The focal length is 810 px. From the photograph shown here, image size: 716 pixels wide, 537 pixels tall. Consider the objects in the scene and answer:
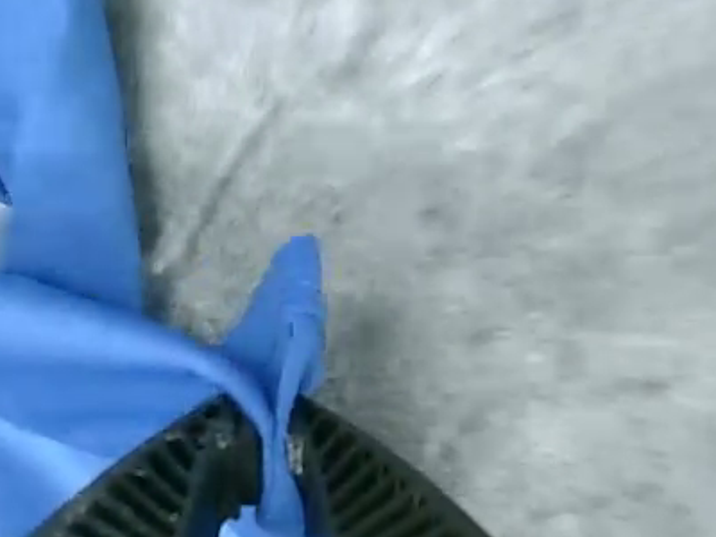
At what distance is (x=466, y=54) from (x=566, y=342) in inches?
2.57

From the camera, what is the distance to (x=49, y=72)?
145mm

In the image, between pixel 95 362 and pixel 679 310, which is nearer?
pixel 95 362

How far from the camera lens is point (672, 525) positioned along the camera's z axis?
0.195 meters

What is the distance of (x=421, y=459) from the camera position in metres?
0.189

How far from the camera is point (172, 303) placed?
176 mm

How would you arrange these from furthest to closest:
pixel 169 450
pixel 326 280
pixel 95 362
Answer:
pixel 326 280
pixel 95 362
pixel 169 450

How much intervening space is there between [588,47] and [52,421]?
125 mm

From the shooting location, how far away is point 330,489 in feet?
0.365

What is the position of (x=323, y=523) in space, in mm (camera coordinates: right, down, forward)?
(-5, 33, 104)

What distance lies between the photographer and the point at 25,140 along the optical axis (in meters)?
0.149

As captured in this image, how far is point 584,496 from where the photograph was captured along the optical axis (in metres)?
0.192

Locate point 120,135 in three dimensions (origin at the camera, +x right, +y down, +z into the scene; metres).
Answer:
(-0.045, -0.025, 0.155)

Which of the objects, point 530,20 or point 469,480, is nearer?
point 530,20

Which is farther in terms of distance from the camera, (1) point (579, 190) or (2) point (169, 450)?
(1) point (579, 190)

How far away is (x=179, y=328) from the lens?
0.178 metres

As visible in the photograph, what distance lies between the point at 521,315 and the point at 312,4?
0.077 metres

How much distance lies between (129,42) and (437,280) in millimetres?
78

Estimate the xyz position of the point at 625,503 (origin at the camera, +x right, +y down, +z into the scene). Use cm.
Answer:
(6.3, 5.5, 19.3)

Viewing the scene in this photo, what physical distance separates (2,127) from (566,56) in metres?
0.107

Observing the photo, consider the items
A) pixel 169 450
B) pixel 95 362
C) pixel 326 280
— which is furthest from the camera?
pixel 326 280

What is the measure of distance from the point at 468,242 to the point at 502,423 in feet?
0.145

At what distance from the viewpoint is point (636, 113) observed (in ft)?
0.534
